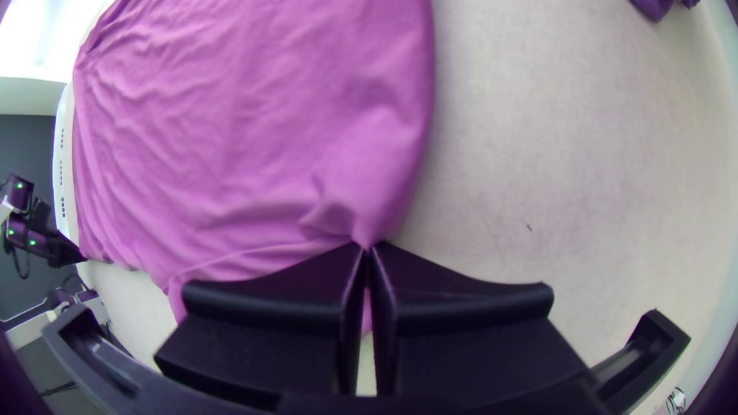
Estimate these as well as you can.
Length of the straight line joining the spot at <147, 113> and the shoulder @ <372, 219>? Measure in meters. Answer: 0.195 m.
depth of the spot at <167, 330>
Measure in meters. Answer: 0.177 m.
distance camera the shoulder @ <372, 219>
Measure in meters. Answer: 0.103 m.
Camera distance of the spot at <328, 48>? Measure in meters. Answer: 0.113 m.
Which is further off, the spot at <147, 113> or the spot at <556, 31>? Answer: The spot at <147, 113>.
